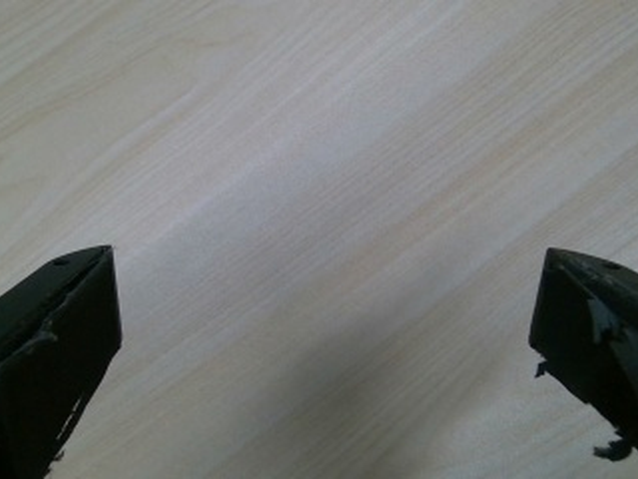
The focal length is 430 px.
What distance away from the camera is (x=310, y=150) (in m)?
0.160

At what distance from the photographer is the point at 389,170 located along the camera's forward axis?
156mm

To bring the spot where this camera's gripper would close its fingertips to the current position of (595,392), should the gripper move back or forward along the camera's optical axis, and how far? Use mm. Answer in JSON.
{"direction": "back", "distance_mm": 36}

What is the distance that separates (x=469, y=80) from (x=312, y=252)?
8.6cm

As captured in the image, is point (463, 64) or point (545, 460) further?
point (463, 64)

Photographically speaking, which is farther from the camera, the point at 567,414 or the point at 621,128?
the point at 621,128

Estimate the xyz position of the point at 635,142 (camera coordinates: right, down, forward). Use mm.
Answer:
(107, -33, 155)

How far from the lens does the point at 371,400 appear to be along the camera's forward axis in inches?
5.45

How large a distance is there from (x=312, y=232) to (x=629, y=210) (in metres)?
0.104

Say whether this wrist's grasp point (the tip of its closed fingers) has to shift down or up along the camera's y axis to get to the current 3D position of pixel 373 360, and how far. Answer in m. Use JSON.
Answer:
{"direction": "down", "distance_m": 0.031}

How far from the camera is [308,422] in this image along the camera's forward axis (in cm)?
13.8

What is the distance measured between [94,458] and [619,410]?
0.146m

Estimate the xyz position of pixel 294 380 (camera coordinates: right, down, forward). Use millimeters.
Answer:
(-8, 46, 141)

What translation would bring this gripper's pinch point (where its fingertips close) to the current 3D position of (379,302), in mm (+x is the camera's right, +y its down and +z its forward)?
(19, 13, 32)

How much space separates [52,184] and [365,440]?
0.148 m

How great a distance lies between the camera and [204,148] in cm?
16.2

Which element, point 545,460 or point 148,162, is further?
point 148,162

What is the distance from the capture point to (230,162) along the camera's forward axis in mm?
160

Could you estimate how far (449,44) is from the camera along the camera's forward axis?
0.168 metres

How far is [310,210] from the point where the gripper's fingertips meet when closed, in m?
0.044

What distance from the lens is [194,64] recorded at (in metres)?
0.171

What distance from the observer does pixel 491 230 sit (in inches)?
5.90

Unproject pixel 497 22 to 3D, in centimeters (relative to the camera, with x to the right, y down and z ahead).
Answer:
(6.8, -8.3, 17.0)

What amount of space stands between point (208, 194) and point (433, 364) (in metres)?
0.097

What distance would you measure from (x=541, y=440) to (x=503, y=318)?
3.7cm
